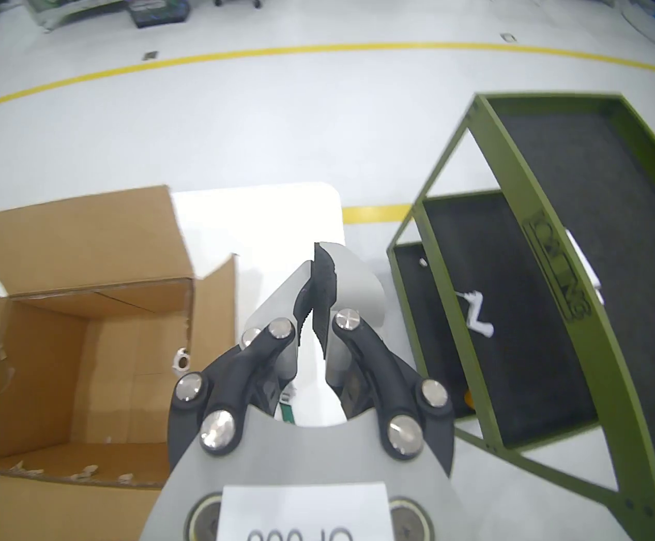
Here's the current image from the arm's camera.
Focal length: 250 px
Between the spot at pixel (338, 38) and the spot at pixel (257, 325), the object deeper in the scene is the spot at pixel (338, 38).
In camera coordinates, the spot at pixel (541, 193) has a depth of 35.2 centimeters.
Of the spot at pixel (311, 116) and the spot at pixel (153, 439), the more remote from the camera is the spot at pixel (311, 116).
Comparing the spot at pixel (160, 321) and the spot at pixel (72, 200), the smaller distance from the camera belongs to the spot at pixel (72, 200).
